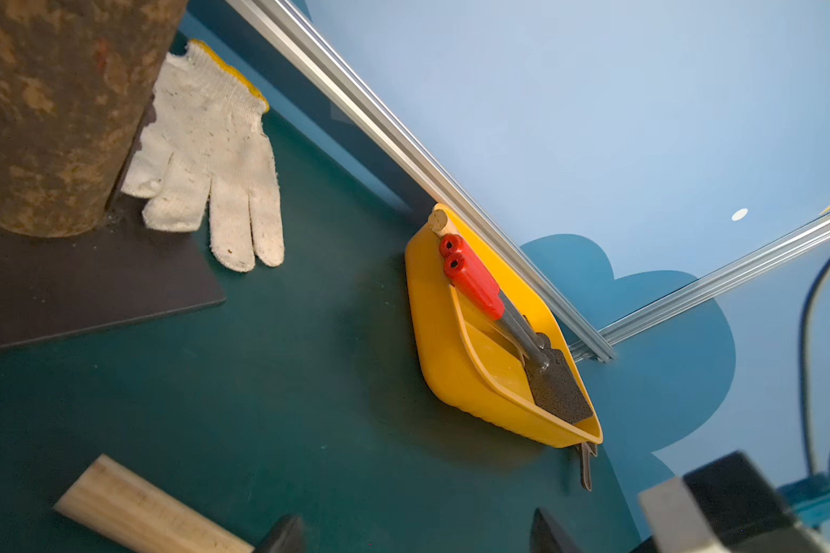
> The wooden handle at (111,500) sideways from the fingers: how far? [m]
0.11 meters to the left
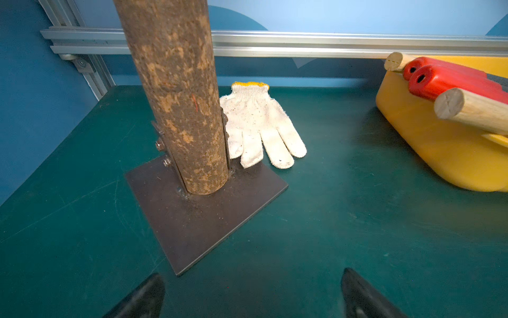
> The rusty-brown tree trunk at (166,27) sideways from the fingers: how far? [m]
0.04 meters to the left
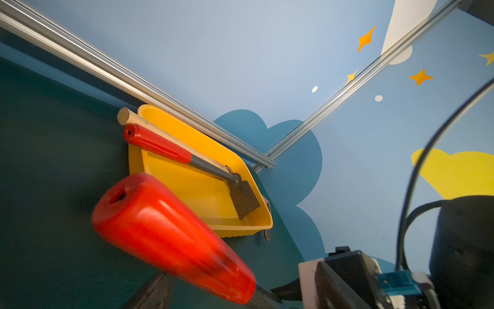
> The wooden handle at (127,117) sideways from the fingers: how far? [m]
0.15 meters to the left
